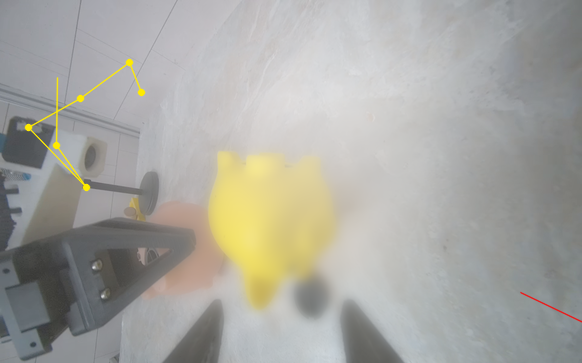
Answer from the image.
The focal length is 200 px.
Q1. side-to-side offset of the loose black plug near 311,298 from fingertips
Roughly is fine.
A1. Probably 0.03 meters right.

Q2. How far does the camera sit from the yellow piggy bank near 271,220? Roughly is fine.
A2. About 0.13 meters from the camera.

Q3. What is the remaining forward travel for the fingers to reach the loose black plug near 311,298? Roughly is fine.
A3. That'd be 0.07 meters.

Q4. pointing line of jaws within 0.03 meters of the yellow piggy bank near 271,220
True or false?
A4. true

